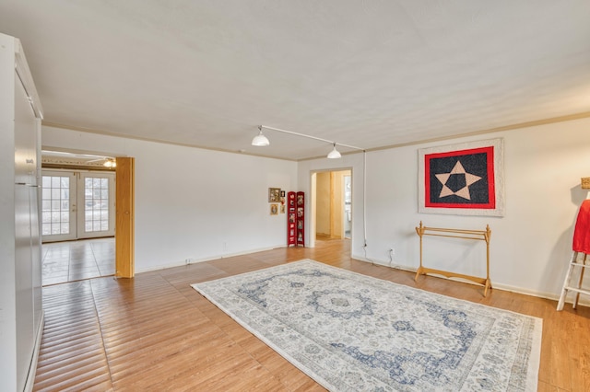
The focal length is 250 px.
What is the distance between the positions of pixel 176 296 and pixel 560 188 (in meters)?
5.61

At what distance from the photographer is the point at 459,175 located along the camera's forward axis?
4316mm

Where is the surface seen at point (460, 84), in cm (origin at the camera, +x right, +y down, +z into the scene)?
(161, -109, 243)

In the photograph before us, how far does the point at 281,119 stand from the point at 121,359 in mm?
3166

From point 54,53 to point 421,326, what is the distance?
425 cm

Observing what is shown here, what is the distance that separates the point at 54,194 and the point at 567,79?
38.0ft

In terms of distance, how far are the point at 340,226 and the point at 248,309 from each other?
6.19 m

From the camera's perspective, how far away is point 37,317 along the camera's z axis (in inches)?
96.5

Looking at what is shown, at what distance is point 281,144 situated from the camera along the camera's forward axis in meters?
5.24

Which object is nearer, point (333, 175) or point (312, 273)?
point (312, 273)

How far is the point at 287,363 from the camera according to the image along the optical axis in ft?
7.18

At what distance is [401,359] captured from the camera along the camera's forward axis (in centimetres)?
222

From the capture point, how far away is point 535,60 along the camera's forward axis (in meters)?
1.99

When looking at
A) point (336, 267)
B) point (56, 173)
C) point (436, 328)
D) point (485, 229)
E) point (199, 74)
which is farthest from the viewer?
point (56, 173)

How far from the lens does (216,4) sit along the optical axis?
4.69 ft

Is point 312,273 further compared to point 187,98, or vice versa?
point 312,273

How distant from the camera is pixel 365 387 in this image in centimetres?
189

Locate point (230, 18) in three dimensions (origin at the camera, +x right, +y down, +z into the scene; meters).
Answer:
(-0.40, -1.10, 1.55)

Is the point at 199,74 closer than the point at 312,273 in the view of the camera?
Yes

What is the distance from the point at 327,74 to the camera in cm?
224

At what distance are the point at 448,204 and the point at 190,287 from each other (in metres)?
4.60

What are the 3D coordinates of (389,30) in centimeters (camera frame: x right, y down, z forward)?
(63, -110, 166)

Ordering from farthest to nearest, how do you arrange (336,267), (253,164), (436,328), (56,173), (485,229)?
(56,173)
(253,164)
(336,267)
(485,229)
(436,328)
